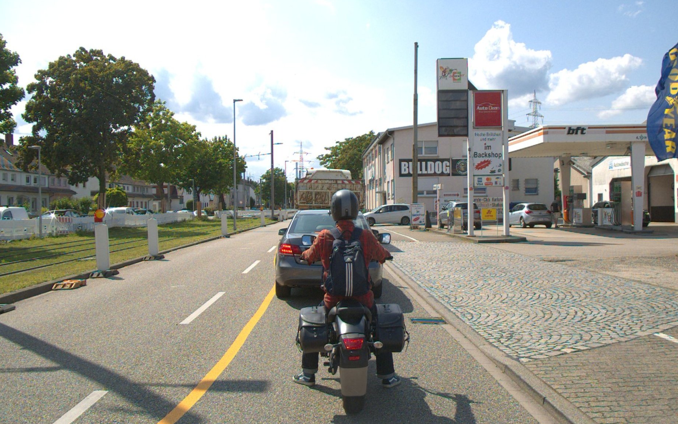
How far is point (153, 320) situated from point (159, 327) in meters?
0.62

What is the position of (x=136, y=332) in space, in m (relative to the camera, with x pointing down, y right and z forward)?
(1.43, -2.51, 7.42)

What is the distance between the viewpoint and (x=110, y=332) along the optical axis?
773 cm

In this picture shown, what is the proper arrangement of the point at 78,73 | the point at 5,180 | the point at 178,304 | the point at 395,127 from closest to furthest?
the point at 178,304 → the point at 78,73 → the point at 395,127 → the point at 5,180

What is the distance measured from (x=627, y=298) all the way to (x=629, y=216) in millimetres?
23383

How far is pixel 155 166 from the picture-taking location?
5377 cm

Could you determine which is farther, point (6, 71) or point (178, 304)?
point (6, 71)

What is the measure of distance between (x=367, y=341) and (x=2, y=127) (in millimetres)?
28428

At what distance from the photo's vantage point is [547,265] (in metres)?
14.1

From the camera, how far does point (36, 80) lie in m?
40.1

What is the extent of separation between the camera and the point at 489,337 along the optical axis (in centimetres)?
698

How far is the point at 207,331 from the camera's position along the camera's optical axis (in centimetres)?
750

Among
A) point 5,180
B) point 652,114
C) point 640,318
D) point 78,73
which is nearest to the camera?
point 640,318

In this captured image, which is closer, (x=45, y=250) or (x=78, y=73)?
(x=45, y=250)

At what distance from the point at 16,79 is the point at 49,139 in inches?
589

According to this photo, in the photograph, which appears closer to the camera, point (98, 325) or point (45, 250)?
point (98, 325)

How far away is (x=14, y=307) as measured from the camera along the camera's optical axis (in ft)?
31.7

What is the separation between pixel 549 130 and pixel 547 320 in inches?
886

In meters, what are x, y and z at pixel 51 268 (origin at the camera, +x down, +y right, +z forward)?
(1.46, -7.81, 16.25)

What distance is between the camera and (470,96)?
25587mm

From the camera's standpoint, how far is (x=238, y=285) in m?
11.7

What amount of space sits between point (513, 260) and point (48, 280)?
444 inches

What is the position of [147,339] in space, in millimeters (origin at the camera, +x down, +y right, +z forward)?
(1427, -2253, 7043)
